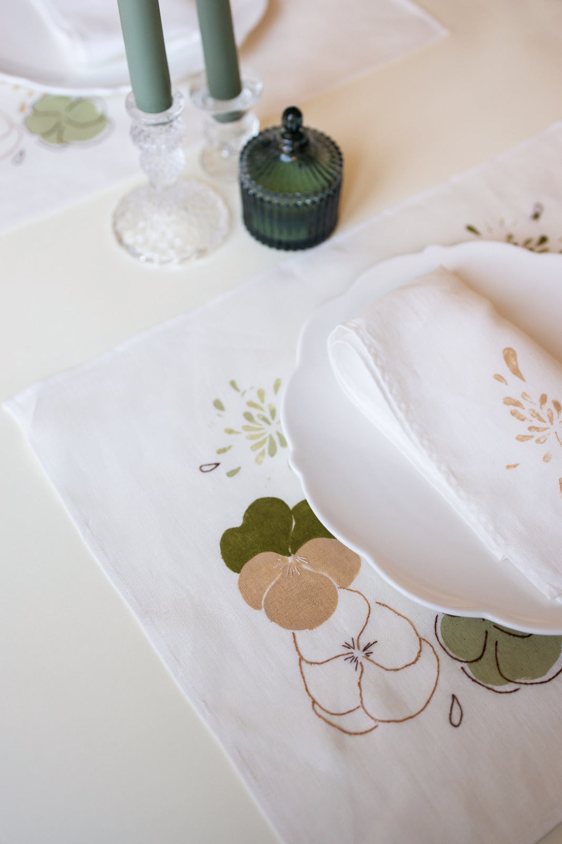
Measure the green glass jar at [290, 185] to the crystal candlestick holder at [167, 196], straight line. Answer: about 8.0 centimetres
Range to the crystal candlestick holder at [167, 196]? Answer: about 57.9 centimetres
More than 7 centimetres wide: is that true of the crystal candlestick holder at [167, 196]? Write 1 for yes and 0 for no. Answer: 0
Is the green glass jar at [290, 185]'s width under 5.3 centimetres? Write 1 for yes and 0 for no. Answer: 0
